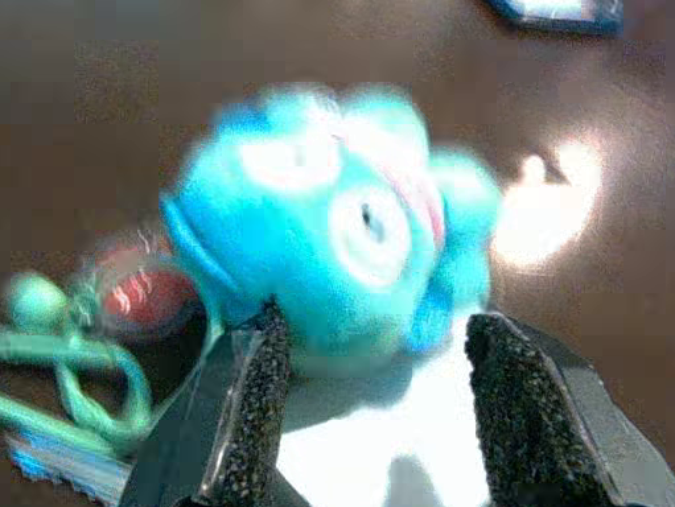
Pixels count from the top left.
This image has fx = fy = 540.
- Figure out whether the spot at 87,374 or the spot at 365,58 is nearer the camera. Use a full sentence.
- Looking at the spot at 365,58 and the spot at 87,374, what sits nearer the lens is the spot at 87,374.
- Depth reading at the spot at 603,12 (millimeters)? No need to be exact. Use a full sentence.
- Along the camera's viewing axis, the spot at 603,12 is 390mm out.
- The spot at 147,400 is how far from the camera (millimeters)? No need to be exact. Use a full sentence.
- The spot at 147,400 lies at roughly 121mm from the camera.
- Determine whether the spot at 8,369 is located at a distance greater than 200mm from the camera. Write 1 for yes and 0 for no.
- 0
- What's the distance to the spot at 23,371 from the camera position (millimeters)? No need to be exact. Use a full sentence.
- Judging by eye, the spot at 23,371 is 120mm from the camera.
